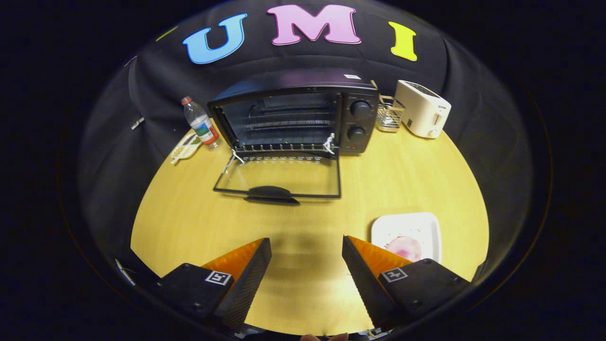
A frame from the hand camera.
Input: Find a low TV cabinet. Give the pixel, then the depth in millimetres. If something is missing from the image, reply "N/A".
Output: N/A
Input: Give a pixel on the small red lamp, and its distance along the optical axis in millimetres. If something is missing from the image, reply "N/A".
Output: N/A
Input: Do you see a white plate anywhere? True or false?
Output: True
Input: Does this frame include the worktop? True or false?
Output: True
